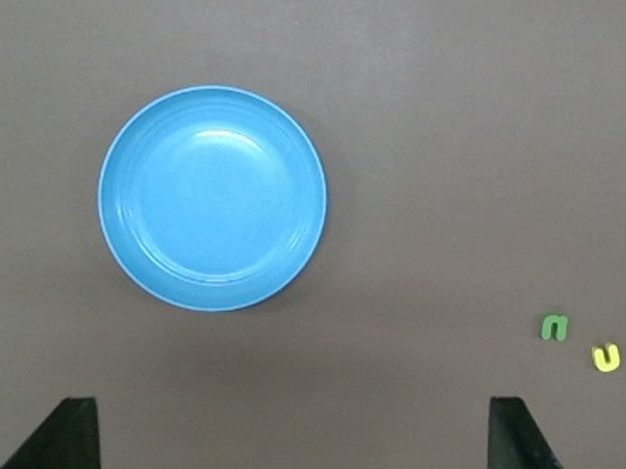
Tell the distance of the fingers tips to the blue plate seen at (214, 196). Reply in plain English.
Answer:
Close to 444 mm.
